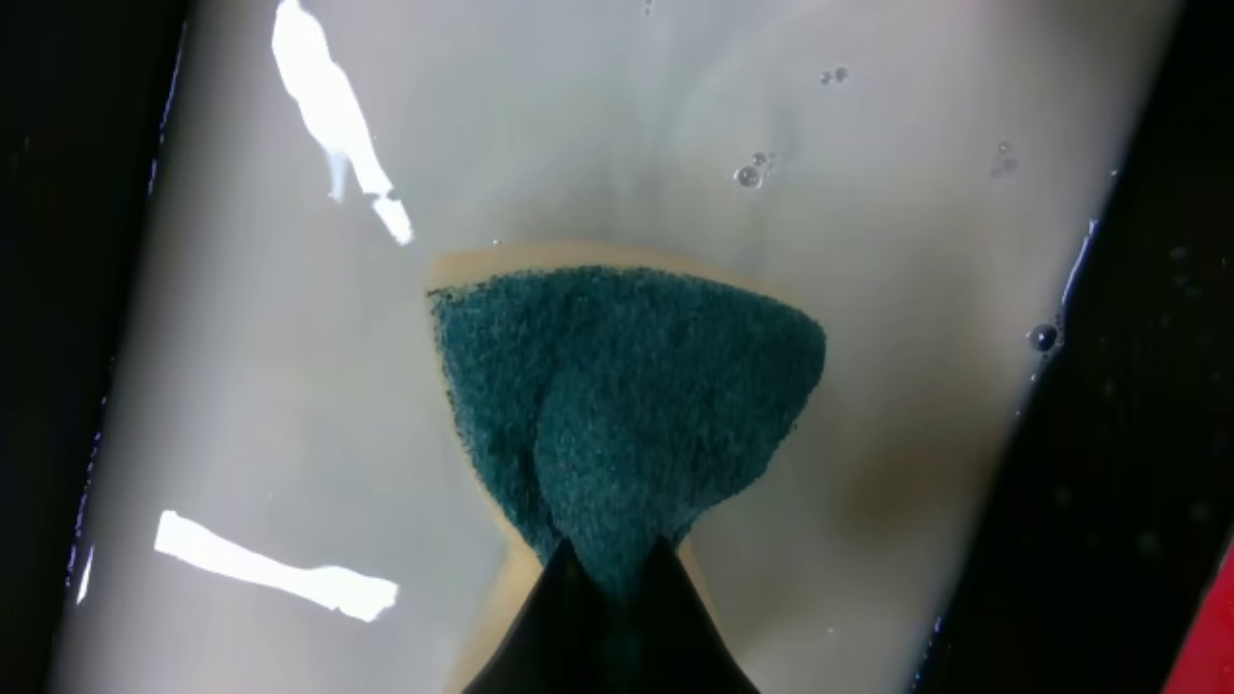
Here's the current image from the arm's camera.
Operator: the green sponge, width
Give it in cm.
Robot: 4.8
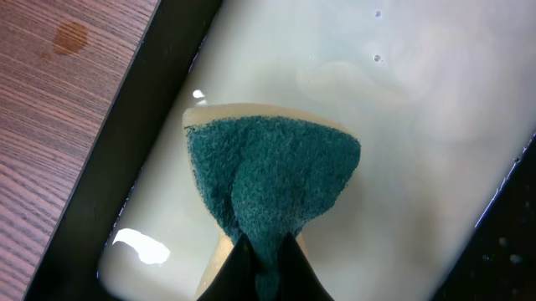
Operator: the small stain seen at (71, 33), width
Give it in cm.
Robot: 1.7
